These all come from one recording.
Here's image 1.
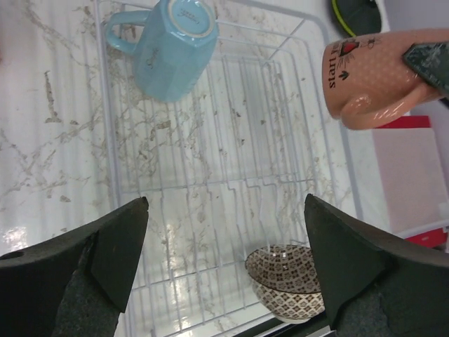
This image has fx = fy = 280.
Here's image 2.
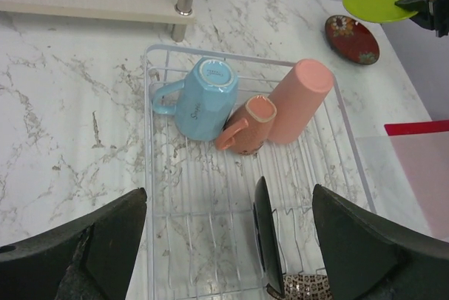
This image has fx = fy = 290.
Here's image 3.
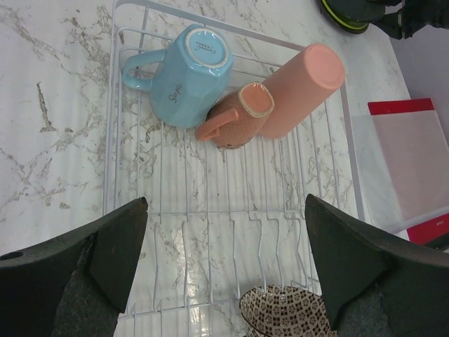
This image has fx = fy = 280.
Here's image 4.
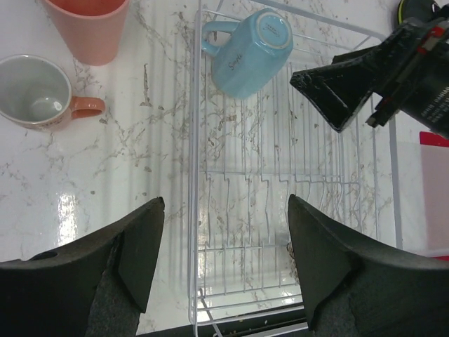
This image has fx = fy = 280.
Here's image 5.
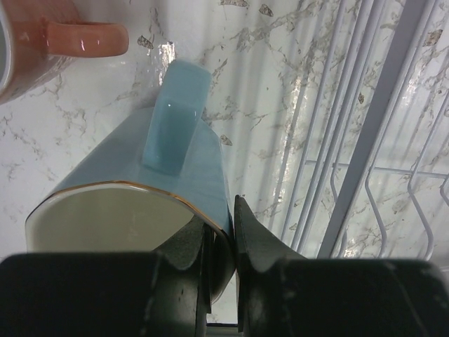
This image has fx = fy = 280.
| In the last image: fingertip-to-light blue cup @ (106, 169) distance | 2.6 in |
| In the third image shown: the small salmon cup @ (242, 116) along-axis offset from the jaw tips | 6.5 in |
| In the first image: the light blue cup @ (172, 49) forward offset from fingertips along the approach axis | 7.2 in |
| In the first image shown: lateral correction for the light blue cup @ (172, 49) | Left |
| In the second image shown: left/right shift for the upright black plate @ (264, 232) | Right by 1.4 in |
